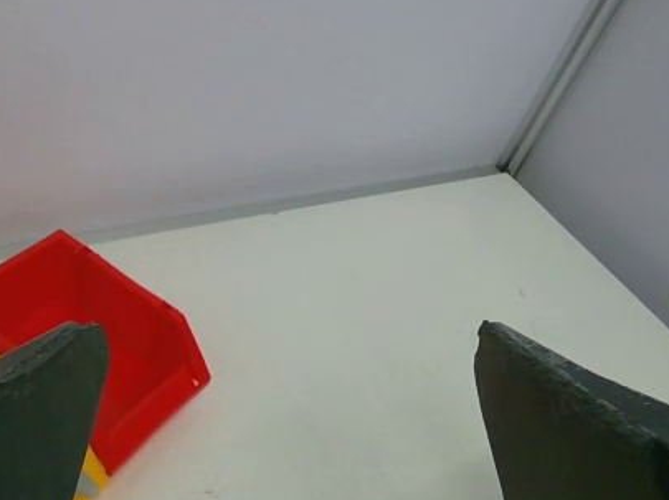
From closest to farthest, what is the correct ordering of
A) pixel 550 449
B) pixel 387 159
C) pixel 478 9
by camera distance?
pixel 550 449 → pixel 478 9 → pixel 387 159

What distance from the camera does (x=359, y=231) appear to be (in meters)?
0.792

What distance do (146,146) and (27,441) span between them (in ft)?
1.894

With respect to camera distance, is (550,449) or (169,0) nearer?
(550,449)

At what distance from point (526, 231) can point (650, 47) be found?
0.885 ft

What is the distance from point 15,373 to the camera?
0.341ft

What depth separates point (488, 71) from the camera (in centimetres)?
85.5

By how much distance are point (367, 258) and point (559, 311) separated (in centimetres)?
23.8

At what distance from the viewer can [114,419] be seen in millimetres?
516

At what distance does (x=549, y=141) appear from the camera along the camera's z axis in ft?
3.188

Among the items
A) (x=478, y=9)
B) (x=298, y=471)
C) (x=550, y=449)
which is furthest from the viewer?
(x=478, y=9)

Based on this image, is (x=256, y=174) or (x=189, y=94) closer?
(x=189, y=94)

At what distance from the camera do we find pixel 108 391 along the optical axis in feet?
1.747

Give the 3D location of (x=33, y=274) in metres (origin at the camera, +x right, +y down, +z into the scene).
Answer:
(-0.253, 0.021, 0.527)

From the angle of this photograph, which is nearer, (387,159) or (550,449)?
(550,449)

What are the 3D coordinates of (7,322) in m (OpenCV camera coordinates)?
(-0.276, 0.061, 0.524)

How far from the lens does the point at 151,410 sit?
1.608 ft

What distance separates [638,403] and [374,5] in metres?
0.640

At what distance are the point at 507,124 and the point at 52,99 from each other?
2.143 ft

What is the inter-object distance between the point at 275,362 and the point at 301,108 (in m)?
0.290

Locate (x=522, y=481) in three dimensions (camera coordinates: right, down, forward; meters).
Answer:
(0.034, 0.042, 0.120)

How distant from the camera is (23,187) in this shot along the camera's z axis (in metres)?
0.604

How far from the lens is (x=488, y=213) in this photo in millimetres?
897
